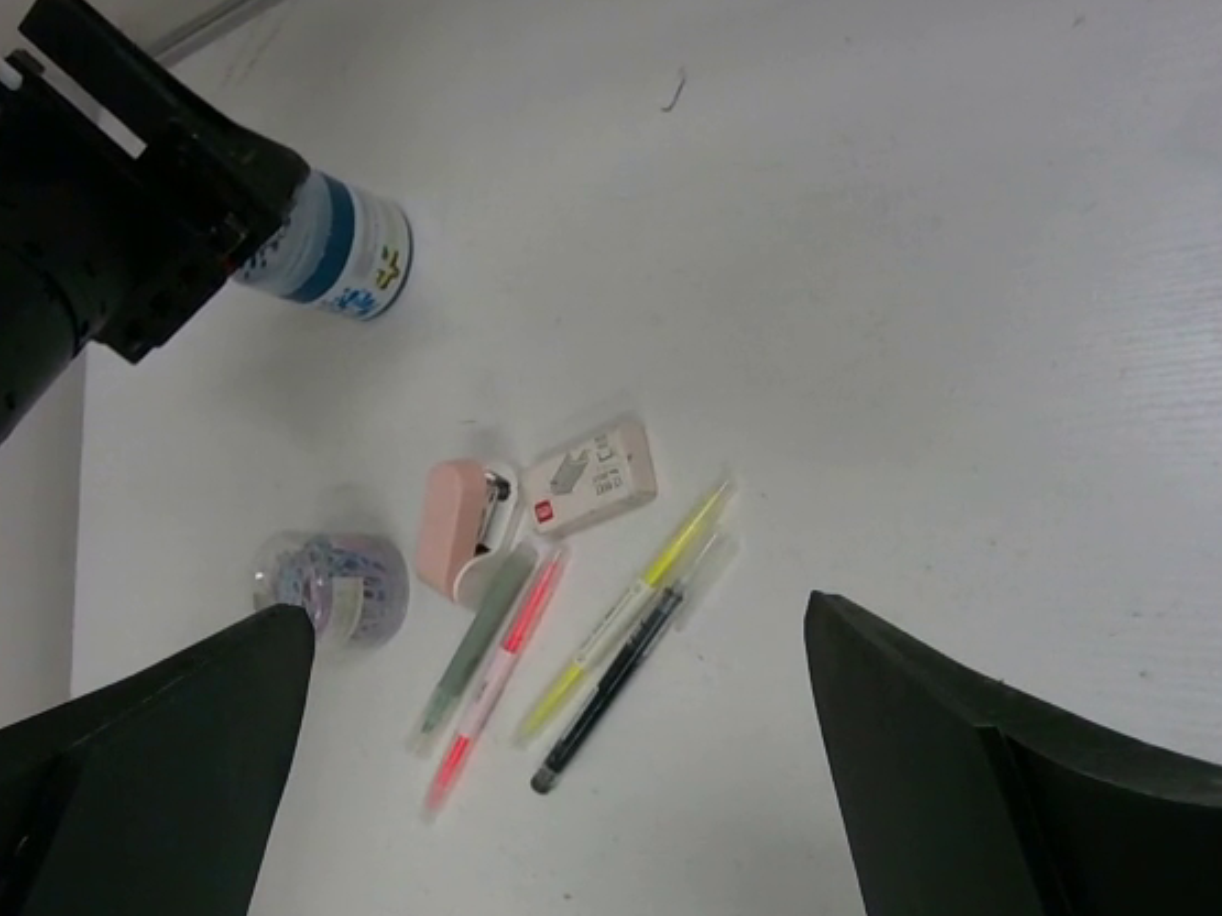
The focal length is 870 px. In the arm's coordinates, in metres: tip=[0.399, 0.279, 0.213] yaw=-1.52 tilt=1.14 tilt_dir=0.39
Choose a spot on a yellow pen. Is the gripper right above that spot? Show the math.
Yellow pen: pixel (630, 608)
Going straight down, the gripper lands at: (894, 625)
Error right in the picture ≈ -0.102 m
Error up in the picture ≈ 0.009 m
Picture right, in the arm's axes = (cos(yaw), sin(yaw)) = (cos(-1.52), sin(-1.52)) = (0.051, -0.999)
Picture up, in the arm's axes = (-sin(yaw), cos(yaw)) = (0.999, 0.051)
Move = error right · picture right + error up · picture up = -0.102 · (0.051, -0.999) + 0.009 · (0.999, 0.051) = (0.004, 0.102) m
Target = tip + move = (0.399, 0.279) + (0.004, 0.102) = (0.403, 0.381) m
Length of the move = √(0.004² + 0.102²) = 0.102 m
Lined up (within 0.02 m)? 0.102 ≥ 0.02, so no
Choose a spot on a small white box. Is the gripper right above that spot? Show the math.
Small white box: pixel (595, 478)
Going straight down, the gripper lands at: (894, 625)
Error right in the picture ≈ -0.110 m
Error up in the picture ≈ 0.061 m
Picture right, in the arm's axes = (cos(yaw), sin(yaw)) = (cos(-1.52), sin(-1.52)) = (0.051, -0.999)
Picture up, in the arm's axes = (-sin(yaw), cos(yaw)) = (0.999, 0.051)
Move = error right · picture right + error up · picture up = -0.110 · (0.051, -0.999) + 0.061 · (0.999, 0.051) = (0.055, 0.113) m
Target = tip + move = (0.399, 0.279) + (0.055, 0.113) = (0.454, 0.392) m
Length of the move = √(0.055² + 0.113²) = 0.126 m
Lined up (within 0.02 m)? 0.126 ≥ 0.02, so no
